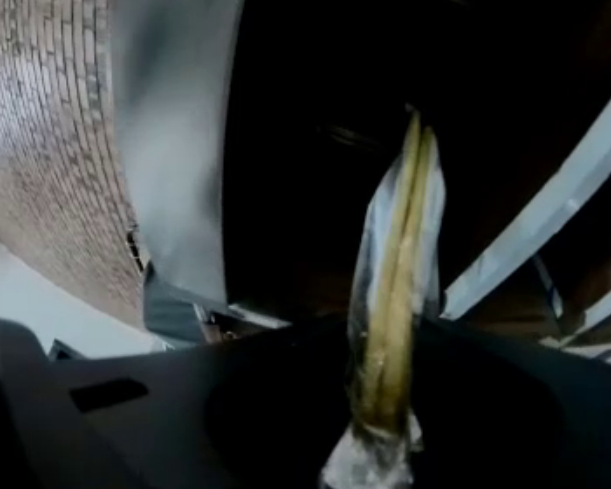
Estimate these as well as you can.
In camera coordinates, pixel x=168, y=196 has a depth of 18 centimetres.
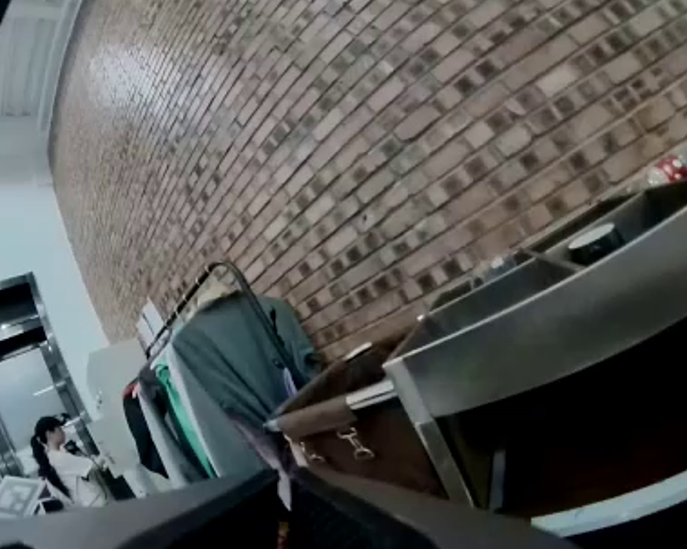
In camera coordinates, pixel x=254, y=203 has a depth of 99 centimetres.
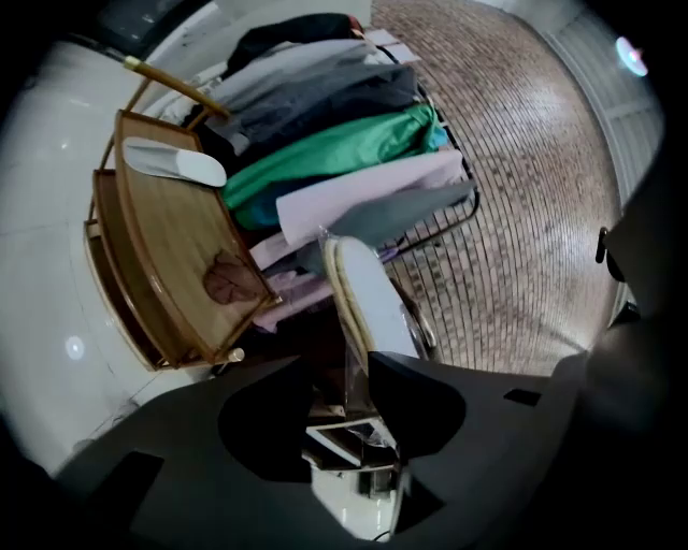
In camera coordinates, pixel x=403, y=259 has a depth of 81 centimetres.
